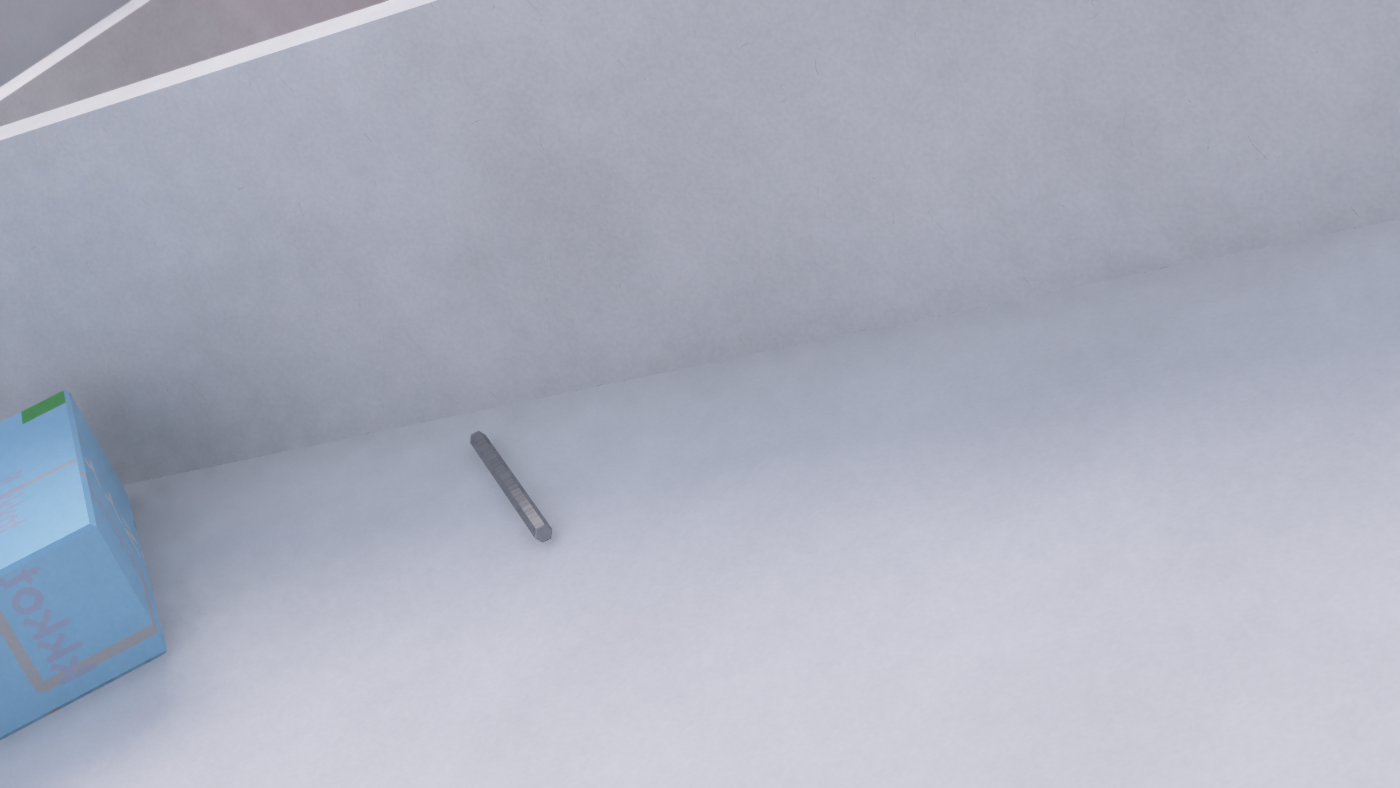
which is nearer, the spot at pixel (765, 210) or the spot at pixel (359, 758)
Tell me briefly.
I'd say the spot at pixel (359, 758).

What's the distance between the spot at pixel (1282, 679) and the spot at pixel (359, 758)? I need it in centimeters. Tell me briefly.
Roughly 13 centimeters.

Which would the camera see as farther away: the spot at pixel (243, 568) or the spot at pixel (1282, 679)? Tell me briefly.
The spot at pixel (243, 568) lies farther out.

What depth does the camera see the spot at pixel (73, 548) at? I need it in centimeters. Tell me briefly.
That's 37 centimeters.

Is the spot at pixel (927, 681) in excess of 60 centimeters from the lens?
no

